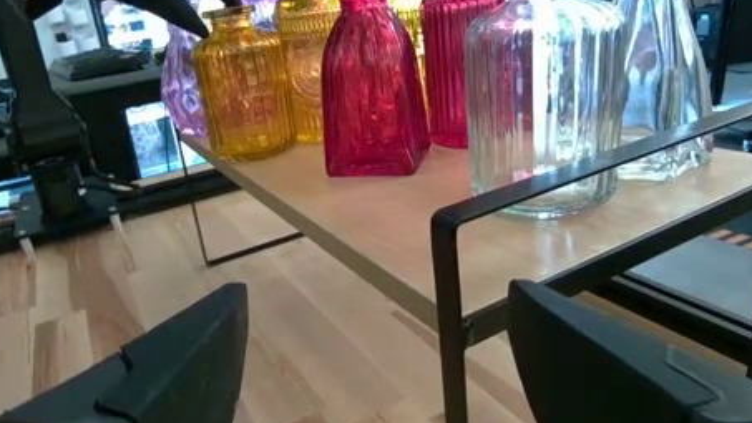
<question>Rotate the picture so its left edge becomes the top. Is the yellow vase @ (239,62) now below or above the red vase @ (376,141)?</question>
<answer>above</answer>
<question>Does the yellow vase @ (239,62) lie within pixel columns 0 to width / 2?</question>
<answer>yes</answer>
